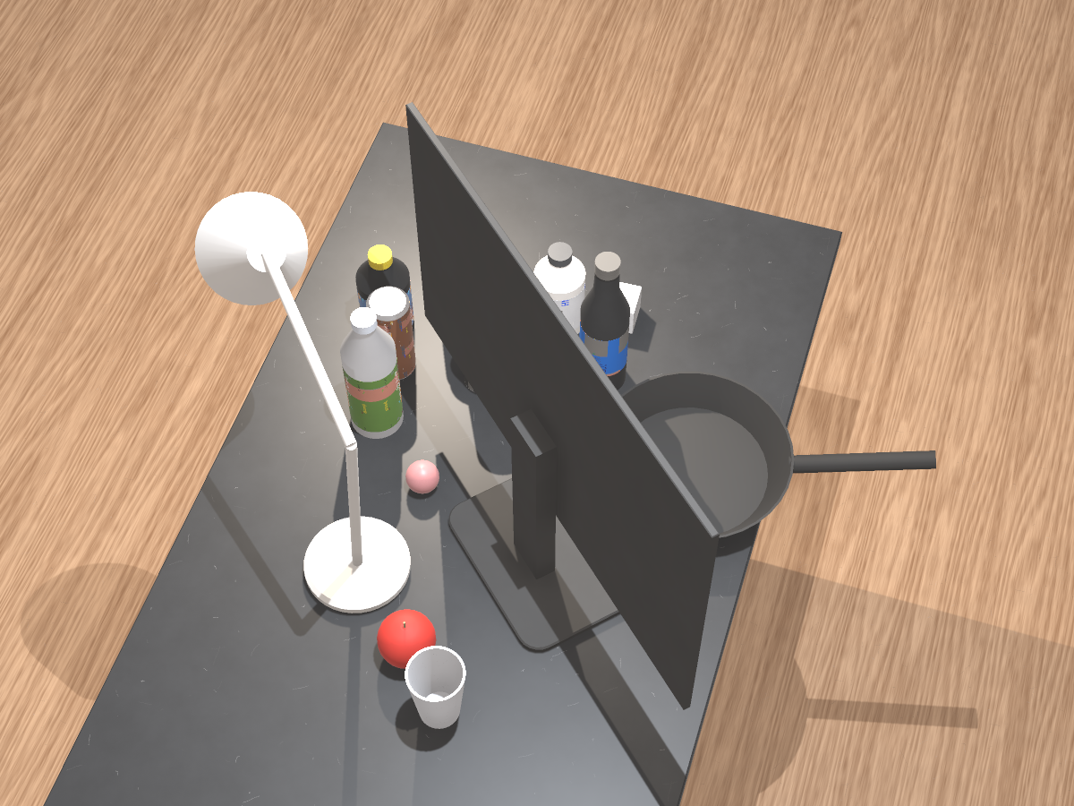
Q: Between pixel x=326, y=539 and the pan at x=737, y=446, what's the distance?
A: 0.52 m
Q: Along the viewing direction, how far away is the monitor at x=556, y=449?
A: 1.83 m
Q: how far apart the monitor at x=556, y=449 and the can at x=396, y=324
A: 0.37 m
